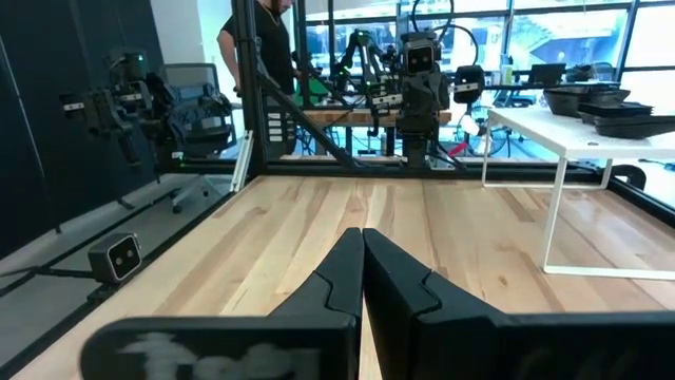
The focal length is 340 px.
What's the camera's distance to the spot at pixel x=403, y=320?
Answer: roughly 0.066 m
Would the spot at pixel x=78, y=88 be more than 4 m from the camera in this shot? Return a boolean.
Answer: false
Which is nearer in depth, the spot at pixel x=118, y=283 or the spot at pixel x=25, y=163?
Answer: the spot at pixel x=118, y=283
